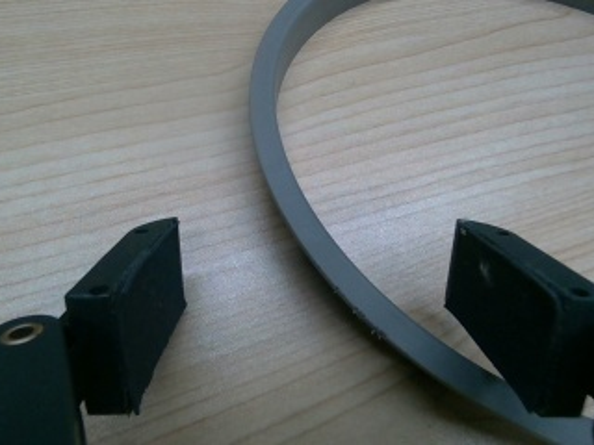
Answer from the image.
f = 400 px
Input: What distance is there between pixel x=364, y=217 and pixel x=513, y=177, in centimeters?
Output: 5.5
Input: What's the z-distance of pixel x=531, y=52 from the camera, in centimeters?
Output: 17.6
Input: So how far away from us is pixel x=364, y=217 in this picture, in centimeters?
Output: 12.2
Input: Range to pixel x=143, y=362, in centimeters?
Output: 6.8
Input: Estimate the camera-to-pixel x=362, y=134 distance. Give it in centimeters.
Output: 14.0
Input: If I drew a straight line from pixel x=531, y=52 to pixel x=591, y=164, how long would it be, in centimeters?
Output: 6.1
